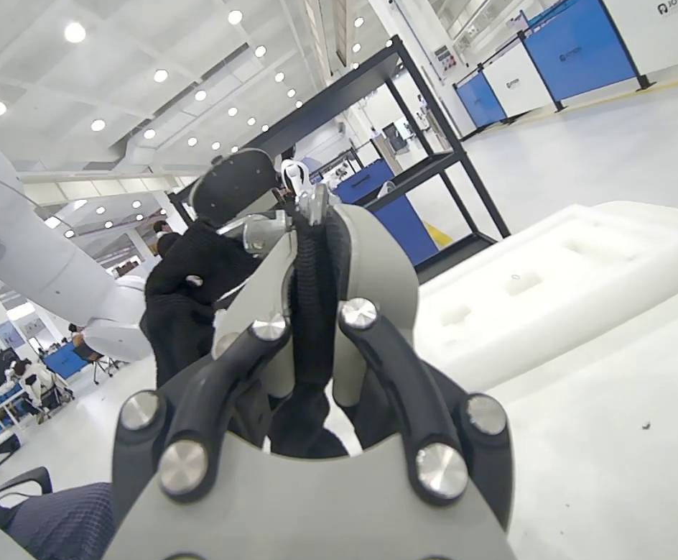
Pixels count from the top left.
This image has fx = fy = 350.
Operator: The tray near [597, 270] is how far from the camera in centimetres?
Robot: 37 centimeters
Operator: i need the depth for the spot at pixel [637, 481]
[centimetres]
Robot: 23 centimeters
Operator: Estimate how far from the lens the spot at pixel [322, 144] is. [centimetres]
Robot: 464 centimeters
Operator: depth from camera for the spot at pixel [218, 549]
[centimetres]
Robot: 5 centimeters
Operator: Estimate how far the spot at pixel [218, 549] lies from the tray near [597, 270] in the physical scene. [centimetres]
Robot: 43 centimeters
Operator: Estimate how far from the lens the spot at pixel [589, 49] is. [centimetres]
Robot: 299 centimeters
Operator: depth from camera for the spot at pixel [93, 29]
[centimetres]
Robot: 338 centimeters
